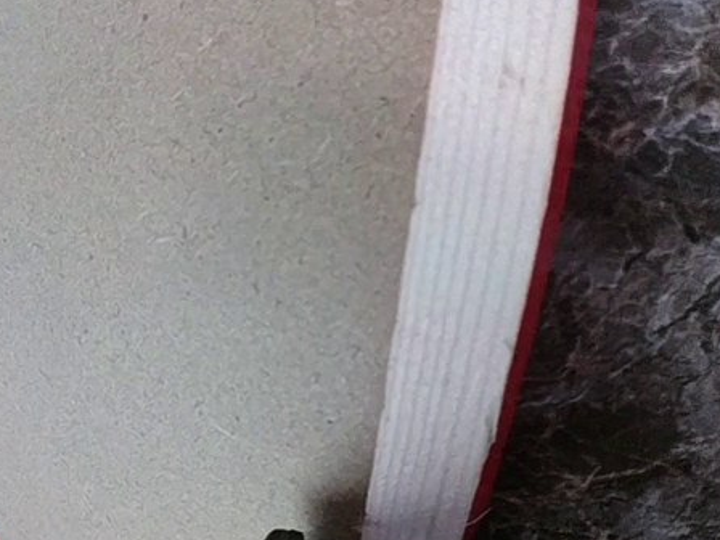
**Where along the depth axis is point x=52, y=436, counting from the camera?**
around 150 millimeters

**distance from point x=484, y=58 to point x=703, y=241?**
around 40 millimeters

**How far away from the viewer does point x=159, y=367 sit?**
around 116 millimeters

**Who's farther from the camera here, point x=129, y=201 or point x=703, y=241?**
point x=129, y=201

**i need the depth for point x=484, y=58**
around 58 millimeters

